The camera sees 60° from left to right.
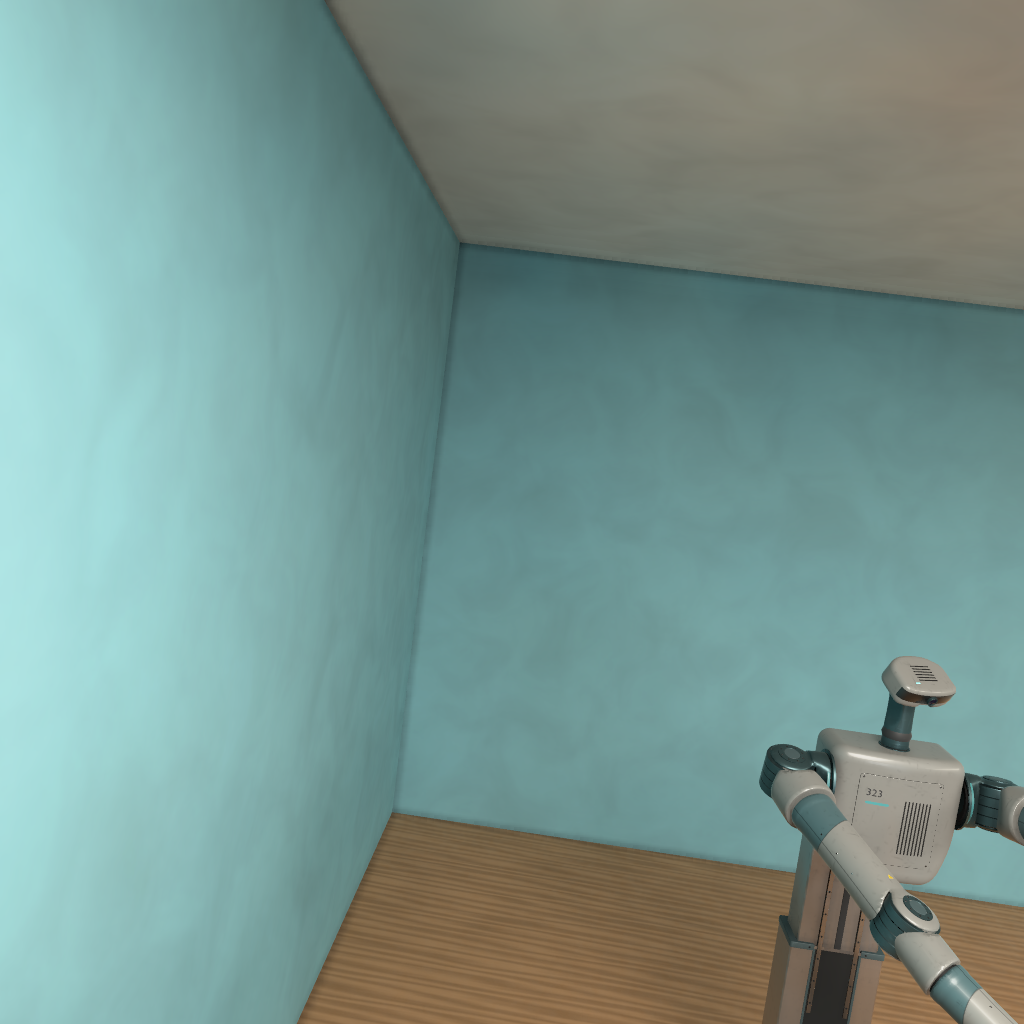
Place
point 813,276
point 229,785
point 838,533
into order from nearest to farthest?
point 229,785, point 813,276, point 838,533

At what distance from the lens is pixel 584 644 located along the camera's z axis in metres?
4.57

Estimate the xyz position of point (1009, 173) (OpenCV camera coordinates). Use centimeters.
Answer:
(138.3, -94.1, 245.0)

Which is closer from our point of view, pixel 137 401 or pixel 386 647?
pixel 137 401

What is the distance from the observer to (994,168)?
2.43 m

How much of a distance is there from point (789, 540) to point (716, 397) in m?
0.81

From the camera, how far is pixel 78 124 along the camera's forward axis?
1.09m

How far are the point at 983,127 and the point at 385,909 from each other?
11.661ft

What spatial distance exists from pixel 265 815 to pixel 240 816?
22.3 centimetres

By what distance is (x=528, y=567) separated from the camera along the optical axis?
179.20 inches

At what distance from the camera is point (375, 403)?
2.98 m

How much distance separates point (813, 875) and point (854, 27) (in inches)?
76.21

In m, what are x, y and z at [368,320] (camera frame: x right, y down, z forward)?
(-0.443, -0.592, 2.722)

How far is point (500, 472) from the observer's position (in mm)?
4514

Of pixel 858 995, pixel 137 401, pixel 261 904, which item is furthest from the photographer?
pixel 261 904

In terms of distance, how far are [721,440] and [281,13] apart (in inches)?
125.16

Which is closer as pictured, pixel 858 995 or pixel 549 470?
pixel 858 995

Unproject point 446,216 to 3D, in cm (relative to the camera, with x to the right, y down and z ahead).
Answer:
(-28.8, -130.1, 388.1)

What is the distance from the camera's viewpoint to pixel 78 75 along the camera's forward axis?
107.5 centimetres

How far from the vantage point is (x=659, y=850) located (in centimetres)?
465.1

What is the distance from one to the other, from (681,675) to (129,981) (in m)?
3.36

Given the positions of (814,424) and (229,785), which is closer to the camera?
(229,785)

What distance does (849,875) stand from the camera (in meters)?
1.76
